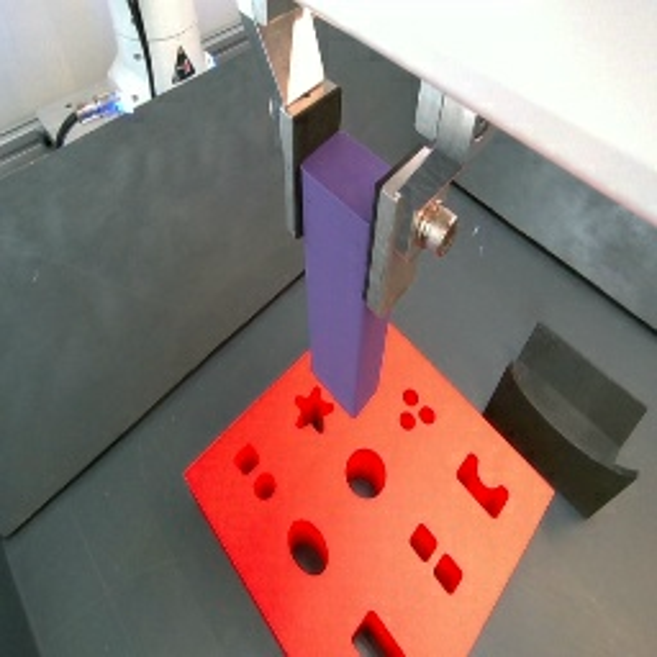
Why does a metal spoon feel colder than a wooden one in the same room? Metal conducts heat away from your hand faster than wood does.
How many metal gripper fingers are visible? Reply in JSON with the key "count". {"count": 2}
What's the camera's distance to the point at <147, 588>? It's 35 cm away.
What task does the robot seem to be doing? Fitting a shape into a matching hole
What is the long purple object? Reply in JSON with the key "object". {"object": "rectangular block"}
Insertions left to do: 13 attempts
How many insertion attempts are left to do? There are 13 attempts left to do.
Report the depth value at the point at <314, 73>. That's 14 cm.
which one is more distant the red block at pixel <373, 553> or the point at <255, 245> The point at <255, 245> is the farther one.
